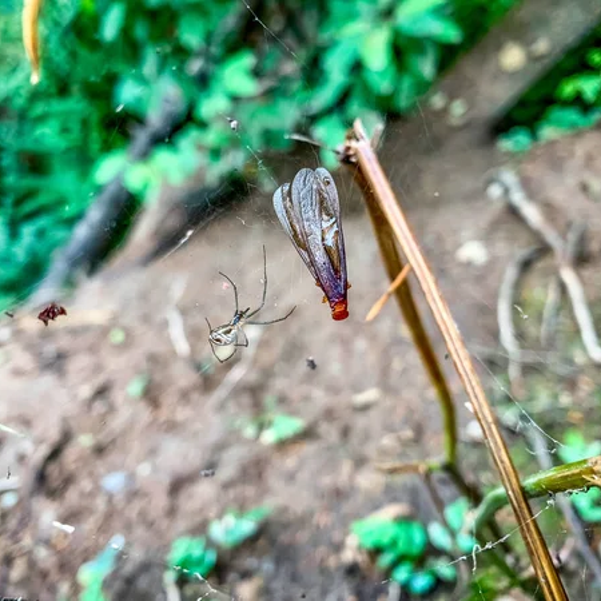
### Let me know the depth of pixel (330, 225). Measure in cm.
8.5 centimeters

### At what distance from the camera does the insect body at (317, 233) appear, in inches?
3.4 inches

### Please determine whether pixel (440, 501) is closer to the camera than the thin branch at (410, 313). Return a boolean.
false

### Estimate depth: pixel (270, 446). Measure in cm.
15.5 centimeters

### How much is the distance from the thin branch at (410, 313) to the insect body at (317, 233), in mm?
25 millimeters

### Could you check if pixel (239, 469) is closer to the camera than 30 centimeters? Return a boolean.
true

